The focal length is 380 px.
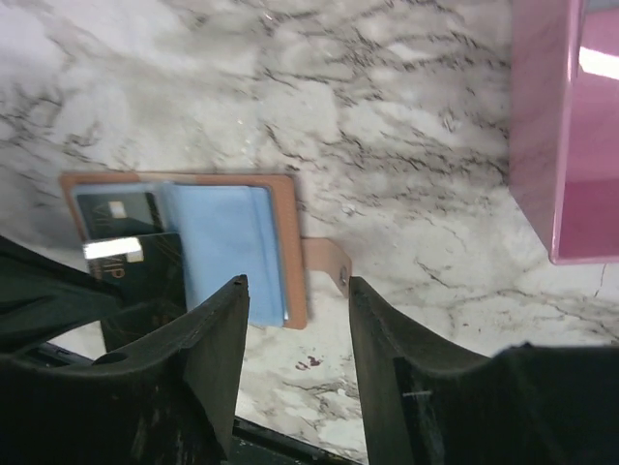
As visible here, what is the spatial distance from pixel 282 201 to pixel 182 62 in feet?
0.297

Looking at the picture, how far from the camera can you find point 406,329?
0.090 m

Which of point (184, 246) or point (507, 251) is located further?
point (184, 246)

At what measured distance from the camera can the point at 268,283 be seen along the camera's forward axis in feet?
0.765

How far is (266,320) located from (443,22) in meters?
0.191

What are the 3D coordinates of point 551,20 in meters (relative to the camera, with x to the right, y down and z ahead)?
(0.074, -0.066, 0.115)

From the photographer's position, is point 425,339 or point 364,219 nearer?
point 425,339

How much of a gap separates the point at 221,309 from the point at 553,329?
8.00 inches

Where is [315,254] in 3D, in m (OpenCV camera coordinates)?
(0.002, 0.012, 0.232)

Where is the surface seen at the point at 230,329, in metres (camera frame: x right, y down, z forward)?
(-0.025, 0.029, 0.117)

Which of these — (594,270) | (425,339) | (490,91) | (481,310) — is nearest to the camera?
(425,339)

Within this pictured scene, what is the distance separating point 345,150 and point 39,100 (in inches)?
7.43

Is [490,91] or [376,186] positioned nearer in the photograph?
[490,91]

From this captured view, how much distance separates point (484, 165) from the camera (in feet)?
0.613

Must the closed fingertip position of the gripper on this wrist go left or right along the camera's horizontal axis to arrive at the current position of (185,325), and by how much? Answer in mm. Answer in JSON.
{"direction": "left", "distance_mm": 26}

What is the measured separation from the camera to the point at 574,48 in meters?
0.105

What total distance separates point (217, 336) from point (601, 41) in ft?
0.608

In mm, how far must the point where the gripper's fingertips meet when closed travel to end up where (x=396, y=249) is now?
88

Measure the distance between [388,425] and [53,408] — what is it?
0.057 meters

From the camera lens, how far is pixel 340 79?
184 millimetres

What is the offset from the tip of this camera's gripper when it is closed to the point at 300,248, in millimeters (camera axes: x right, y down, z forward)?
(-2, -12, 80)

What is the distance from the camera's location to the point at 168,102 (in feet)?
0.685

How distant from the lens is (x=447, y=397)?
46 millimetres

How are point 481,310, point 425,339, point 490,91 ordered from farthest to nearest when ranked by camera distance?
point 481,310, point 490,91, point 425,339

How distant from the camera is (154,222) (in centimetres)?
23.2

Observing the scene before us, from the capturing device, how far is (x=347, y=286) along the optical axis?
0.760 ft

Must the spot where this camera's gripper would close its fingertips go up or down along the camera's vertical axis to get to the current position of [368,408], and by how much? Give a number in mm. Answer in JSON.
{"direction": "down", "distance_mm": 26}
